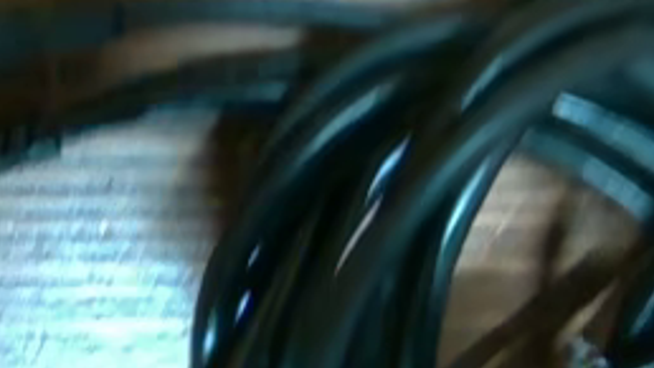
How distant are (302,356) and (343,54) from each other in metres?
0.040

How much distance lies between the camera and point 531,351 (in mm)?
143

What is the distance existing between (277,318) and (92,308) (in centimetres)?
3.3

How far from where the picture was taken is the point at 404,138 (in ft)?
0.361

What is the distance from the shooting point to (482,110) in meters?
0.105

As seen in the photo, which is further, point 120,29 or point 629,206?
point 629,206

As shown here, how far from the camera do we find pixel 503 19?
11.3cm

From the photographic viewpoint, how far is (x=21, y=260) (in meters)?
0.119

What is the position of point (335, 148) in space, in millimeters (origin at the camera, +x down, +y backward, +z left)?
(-5, -110, -1)

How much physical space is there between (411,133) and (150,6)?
39 millimetres

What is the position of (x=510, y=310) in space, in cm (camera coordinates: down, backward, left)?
(2.0, -14.0, -2.8)

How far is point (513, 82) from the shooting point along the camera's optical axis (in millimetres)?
107

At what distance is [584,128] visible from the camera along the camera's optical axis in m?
0.121

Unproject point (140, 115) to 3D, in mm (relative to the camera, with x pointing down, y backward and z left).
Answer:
(-10, -115, 27)

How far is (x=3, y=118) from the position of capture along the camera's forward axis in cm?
11.1

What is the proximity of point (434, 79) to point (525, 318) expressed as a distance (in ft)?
0.159

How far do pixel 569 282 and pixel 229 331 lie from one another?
0.191 ft

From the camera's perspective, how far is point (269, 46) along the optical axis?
4.58 inches

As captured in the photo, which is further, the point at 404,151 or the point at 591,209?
the point at 591,209

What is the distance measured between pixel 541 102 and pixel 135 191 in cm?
5.6
